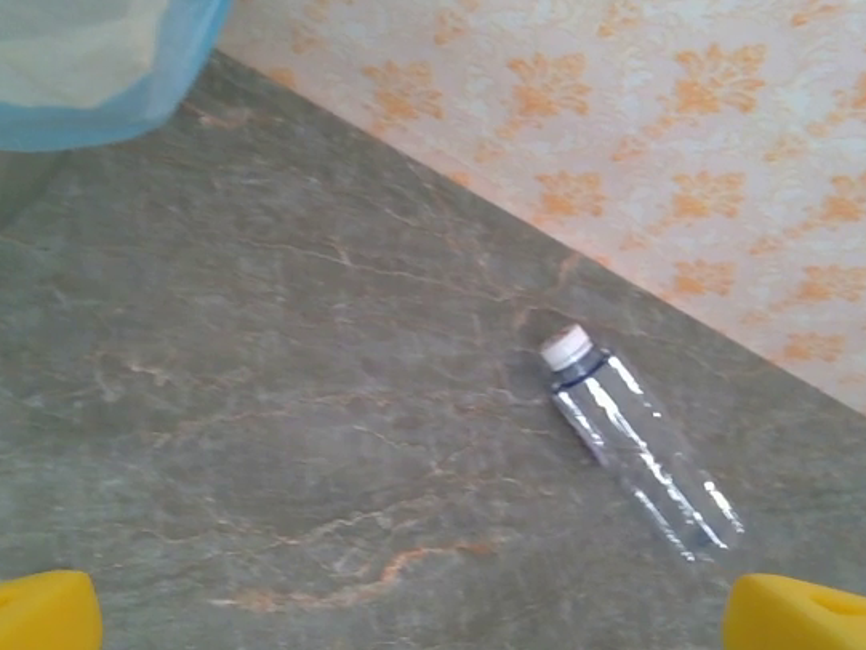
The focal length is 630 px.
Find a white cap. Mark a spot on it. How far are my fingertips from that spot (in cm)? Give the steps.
Where the fingertips would meet: at (410, 602), depth ≈ 9.4 cm
White cap: at (572, 343), depth ≈ 41.1 cm
Forward = object depth - fingertip depth = 41.1 - 9.4 = 31.7 cm
Right of the fingertips ≈ 11.0 cm
Down from the fingertips ≈ -5.2 cm
Straight-line distance = √(forward² + right² + down²) = √(31.7² + 11.0² + (-5.2)²) = 34.0 cm
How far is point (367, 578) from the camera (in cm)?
34.3
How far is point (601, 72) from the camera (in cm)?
37.3
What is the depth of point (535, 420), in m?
0.433
